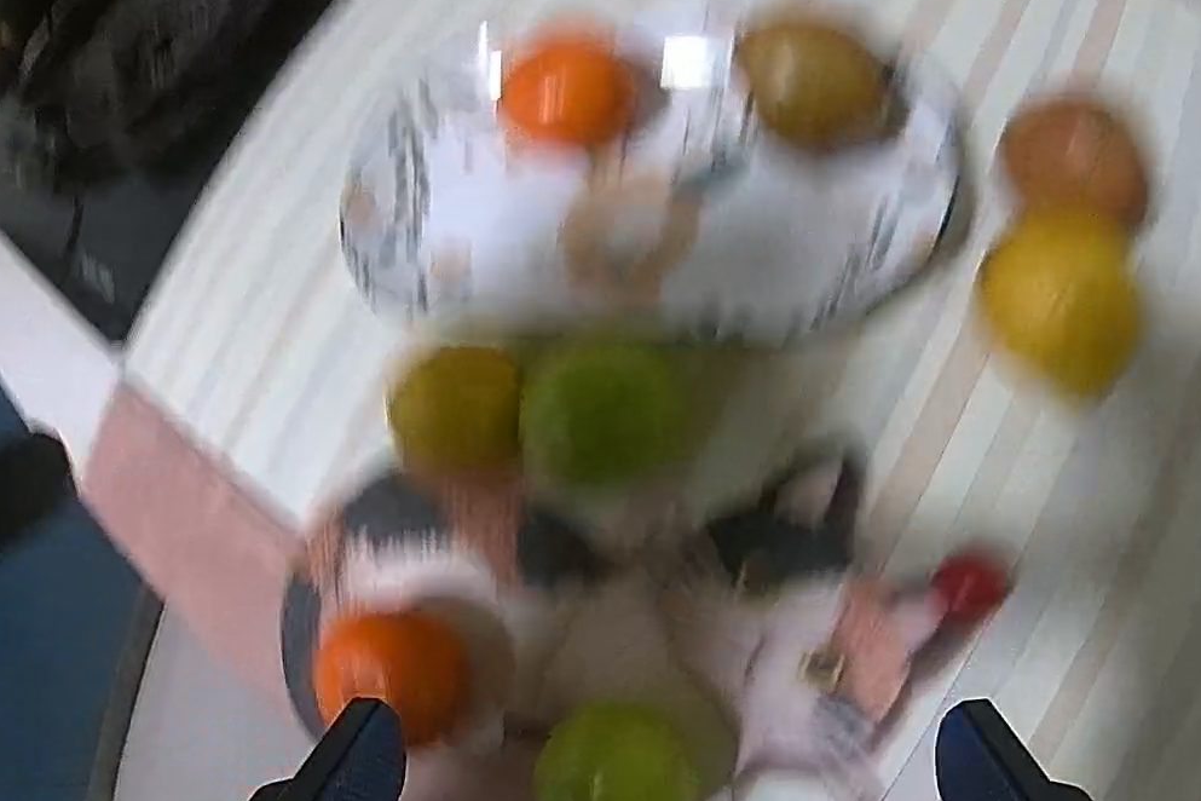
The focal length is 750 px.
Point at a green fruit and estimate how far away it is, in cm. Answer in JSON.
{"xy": [615, 782], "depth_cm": 22.7}
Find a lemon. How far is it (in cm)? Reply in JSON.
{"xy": [1051, 284], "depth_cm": 20.7}
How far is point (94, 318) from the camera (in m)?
0.406
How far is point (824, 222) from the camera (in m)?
0.276
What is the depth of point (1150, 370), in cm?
24.4
